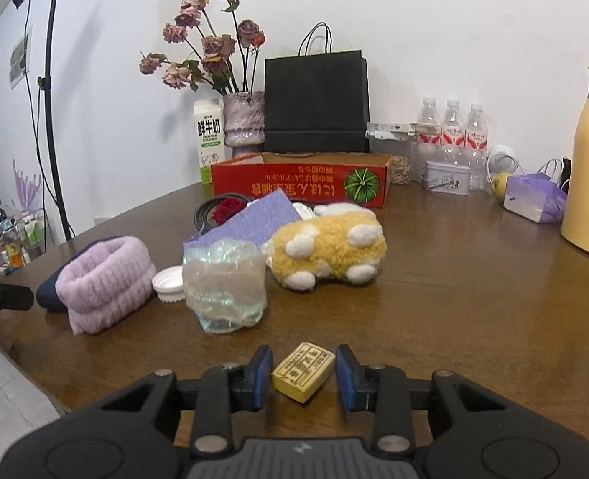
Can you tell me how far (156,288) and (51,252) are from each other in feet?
1.15

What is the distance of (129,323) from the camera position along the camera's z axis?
0.737 ft

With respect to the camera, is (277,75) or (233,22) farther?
(233,22)

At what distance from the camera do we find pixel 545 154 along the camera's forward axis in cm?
61.6

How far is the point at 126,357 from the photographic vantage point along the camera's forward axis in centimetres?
18.6

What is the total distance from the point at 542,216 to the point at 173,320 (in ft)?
1.97

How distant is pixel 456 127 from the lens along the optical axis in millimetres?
668

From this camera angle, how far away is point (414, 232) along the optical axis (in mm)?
393

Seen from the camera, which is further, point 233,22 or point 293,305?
point 233,22

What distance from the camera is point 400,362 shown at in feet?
0.57

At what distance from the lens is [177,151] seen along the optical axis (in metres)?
1.00

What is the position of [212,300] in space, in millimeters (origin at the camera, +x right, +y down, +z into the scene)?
(-55, 40, 200)

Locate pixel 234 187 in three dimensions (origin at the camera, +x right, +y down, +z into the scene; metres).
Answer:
(-0.114, -0.100, 0.578)

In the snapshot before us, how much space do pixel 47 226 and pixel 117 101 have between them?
986mm

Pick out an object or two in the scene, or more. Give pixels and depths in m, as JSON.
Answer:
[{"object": "small yellow block", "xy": [303, 371], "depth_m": 0.138}, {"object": "wooden table", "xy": [470, 304], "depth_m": 0.228}, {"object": "worktop", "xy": [450, 295], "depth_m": 0.242}]

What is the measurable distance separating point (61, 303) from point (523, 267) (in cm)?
49.2

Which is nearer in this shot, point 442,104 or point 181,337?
point 181,337

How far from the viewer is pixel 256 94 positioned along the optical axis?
0.74 m
